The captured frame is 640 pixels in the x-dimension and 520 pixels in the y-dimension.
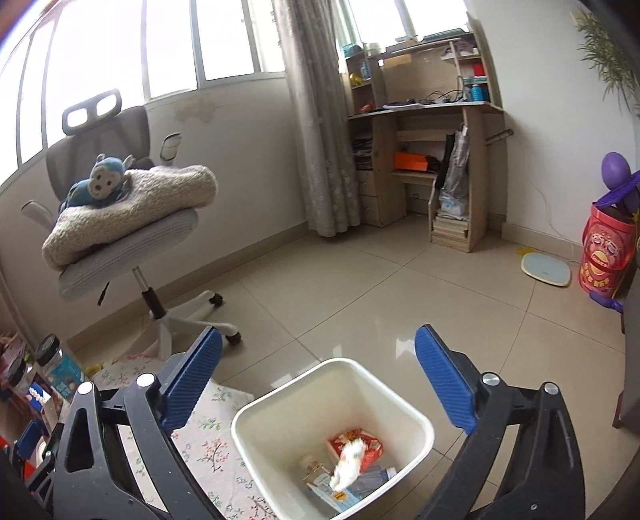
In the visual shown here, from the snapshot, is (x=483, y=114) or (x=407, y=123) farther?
(x=407, y=123)

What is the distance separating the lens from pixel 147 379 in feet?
0.204

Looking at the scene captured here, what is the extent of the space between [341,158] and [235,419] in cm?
133.9

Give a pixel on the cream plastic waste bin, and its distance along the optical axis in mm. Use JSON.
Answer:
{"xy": [424, 432], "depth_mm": 239}

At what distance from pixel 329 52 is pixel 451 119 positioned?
0.800m

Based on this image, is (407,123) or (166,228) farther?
(407,123)

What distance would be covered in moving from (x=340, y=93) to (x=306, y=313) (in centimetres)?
121.0

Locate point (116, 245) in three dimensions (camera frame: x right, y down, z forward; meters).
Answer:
(-0.496, -0.039, 0.450)

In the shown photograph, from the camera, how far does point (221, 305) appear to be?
3.538ft

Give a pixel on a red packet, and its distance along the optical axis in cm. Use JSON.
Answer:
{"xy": [370, 442], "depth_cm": 39.3}

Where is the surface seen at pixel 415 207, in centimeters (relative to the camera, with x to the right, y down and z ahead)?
(69.3, -38.9, 166.6)

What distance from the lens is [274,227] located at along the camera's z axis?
1.522m

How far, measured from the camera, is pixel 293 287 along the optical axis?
112.1 centimetres

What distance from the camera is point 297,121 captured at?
118.9 cm

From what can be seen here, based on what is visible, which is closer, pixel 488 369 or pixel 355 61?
pixel 488 369

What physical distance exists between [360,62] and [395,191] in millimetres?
1035

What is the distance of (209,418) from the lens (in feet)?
1.000

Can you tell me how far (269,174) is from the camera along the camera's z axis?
4.600ft

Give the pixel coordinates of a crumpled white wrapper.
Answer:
(349,466)

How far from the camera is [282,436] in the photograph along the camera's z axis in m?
0.362
